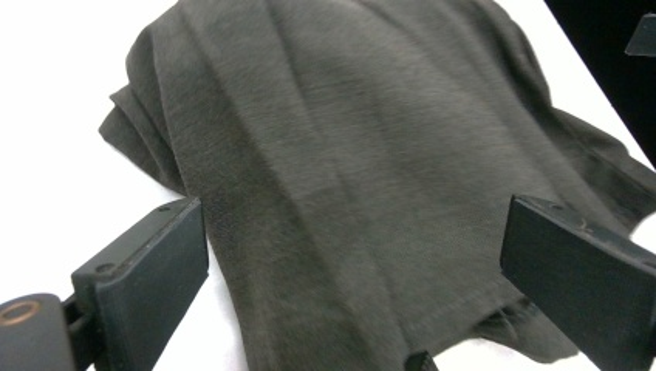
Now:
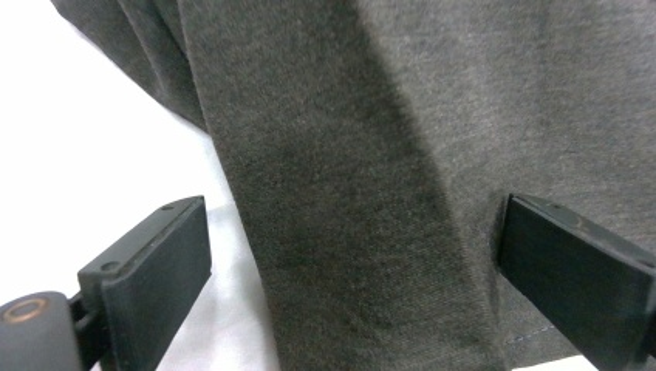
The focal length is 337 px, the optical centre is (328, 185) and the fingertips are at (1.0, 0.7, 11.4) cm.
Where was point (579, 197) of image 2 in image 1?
[436, 217]
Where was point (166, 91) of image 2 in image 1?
[166, 177]
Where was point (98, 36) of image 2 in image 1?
[126, 149]
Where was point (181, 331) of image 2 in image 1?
[178, 331]
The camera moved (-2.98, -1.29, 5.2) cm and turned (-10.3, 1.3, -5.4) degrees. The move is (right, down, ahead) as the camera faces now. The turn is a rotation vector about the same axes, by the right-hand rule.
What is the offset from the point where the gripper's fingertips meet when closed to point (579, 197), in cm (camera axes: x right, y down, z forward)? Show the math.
Same point in image 1: (436, 217)
Lens distortion: small
Corrected for the turn = (436, 217) rotated by (10.3, -1.3, 5.4) degrees = (427, 166)
Shift in x = 427 − 579 = -152 px
Pixels from centre = 427 − 328 = 99 px
Depth = (focal length × move right − pixels from centre × move ahead) / shift = (337 × (-2.98) − 99 × 5.2) / (-152) = (-1004.26 − 514.8) / (-152) = -1519.06 / (-152) = 10.0 cm
Right of the camera = (x − centre x) × depth / focal length = (579 − 328) × 10.0 / 337 = 7.4 cm
Down from the camera = (y − centre y) × depth / focal length = (197 − 185) × 10.0 / 337 = 0.4 cm
From the fingertips = (right, down, depth) − fingertips = (7.4, 0.4, 10.0) − (1.0, 0.7, 11.4) = (6.4, -0.3, -1.4) cm
Would closing now pinch that exact spot? no
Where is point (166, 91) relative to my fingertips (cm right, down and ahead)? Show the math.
Same point in image 1: (166, 177)
Lens distortion: small
Corrected for the turn = (166, 177) rotated by (10.3, -1.3, 5.4) degrees = (157, 99)
Shift in x = 157 − 166 = -9 px, too small to triangulate
Depth ≈ 10.5 cm
Right of the camera = (x − centre x) × depth / focal length = (166 − 328) × 10.5 / 337 = -5.0 cm
Down from the camera = (y − centre y) × depth / focal length = (91 − 185) × 10.5 / 337 = -2.9 cm
From the fingertips = (right, down, depth) − fingertips = (-5.0, -2.9, 10.5) − (1.0, 0.7, 11.4) = (-6.0, -3.6, -0.9) cm
Would closing now pinch that exact spot? no
